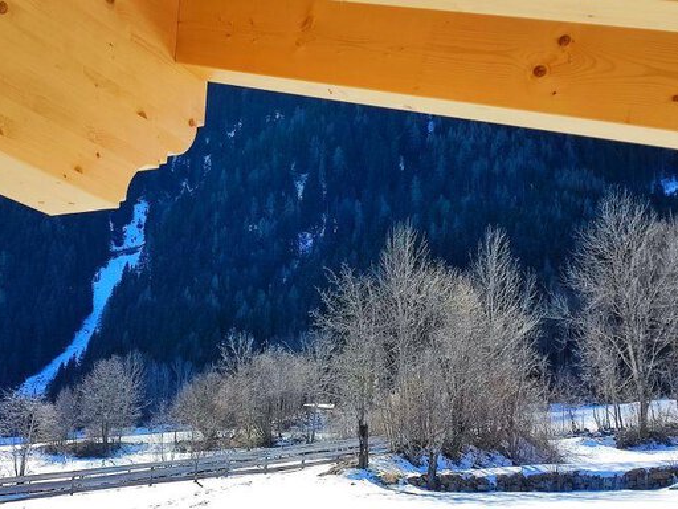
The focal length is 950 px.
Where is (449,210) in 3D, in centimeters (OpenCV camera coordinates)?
(528, -213, 4594)

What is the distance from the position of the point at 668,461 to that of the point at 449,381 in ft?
11.7

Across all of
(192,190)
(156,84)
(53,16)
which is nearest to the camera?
(53,16)

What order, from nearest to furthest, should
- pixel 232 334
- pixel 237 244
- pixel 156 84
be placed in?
pixel 156 84 → pixel 232 334 → pixel 237 244

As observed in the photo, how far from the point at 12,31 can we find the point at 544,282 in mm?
36598

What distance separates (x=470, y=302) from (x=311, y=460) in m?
5.93

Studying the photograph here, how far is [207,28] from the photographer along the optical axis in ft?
5.98

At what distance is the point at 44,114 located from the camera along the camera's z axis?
1486 millimetres

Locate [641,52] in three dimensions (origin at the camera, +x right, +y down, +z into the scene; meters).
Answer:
(0.50, -0.33, 1.60)

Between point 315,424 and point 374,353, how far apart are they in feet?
43.4

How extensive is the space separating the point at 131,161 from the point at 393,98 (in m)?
0.49

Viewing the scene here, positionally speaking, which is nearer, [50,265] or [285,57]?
[285,57]

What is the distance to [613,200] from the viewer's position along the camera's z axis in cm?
2205

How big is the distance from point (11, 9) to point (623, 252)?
2034cm

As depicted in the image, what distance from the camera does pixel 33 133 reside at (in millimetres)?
1455

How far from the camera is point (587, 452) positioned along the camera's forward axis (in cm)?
1695

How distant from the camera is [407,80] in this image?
1669mm

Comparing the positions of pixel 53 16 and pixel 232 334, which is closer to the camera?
pixel 53 16

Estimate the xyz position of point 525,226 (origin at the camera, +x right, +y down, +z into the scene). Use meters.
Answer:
(8.02, -1.23, 41.57)

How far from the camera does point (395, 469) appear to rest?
599 inches

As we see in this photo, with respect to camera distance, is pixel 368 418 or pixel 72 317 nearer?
pixel 368 418

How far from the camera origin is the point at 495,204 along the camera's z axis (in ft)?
148

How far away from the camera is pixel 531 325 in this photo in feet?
59.2
